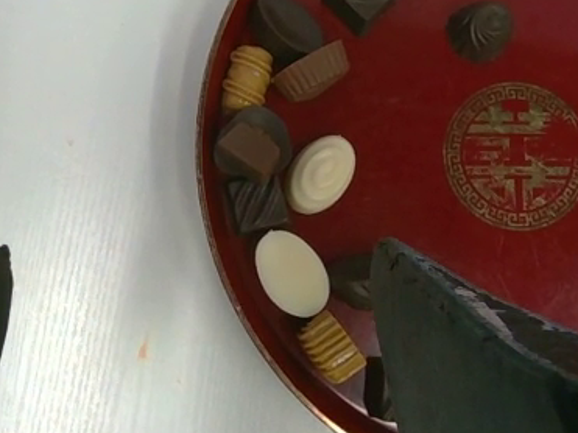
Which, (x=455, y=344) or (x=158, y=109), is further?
(x=158, y=109)

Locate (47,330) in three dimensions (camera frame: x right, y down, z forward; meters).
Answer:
(-0.111, 0.053, 0.301)

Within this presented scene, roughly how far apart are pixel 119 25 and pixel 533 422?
27.7 centimetres

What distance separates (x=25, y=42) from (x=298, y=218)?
0.506 feet

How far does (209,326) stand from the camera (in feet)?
1.023

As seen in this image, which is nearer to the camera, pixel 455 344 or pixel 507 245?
pixel 455 344

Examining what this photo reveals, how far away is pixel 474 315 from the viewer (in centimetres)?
10.3

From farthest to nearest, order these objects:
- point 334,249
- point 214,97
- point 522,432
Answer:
point 334,249
point 214,97
point 522,432

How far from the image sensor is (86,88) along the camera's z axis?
0.307 meters

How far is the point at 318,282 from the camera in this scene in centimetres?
30.1

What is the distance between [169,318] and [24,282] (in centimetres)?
6.9

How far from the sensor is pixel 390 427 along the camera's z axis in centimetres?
31.8

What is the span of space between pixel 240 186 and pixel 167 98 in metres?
0.058

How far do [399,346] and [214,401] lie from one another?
196mm

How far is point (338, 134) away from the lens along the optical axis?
321 mm

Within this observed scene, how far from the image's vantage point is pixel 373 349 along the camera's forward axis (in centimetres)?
31.5

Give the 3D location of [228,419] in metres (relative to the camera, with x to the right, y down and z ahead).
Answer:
(-0.029, 0.092, 0.312)

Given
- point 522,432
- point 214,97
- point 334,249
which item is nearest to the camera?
point 522,432

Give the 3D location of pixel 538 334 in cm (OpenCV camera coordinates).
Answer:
(3.4, 1.6, 9.9)

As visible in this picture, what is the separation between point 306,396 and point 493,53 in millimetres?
180

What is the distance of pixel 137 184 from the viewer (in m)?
0.309

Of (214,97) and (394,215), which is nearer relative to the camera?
(214,97)

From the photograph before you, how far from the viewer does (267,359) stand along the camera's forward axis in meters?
0.289
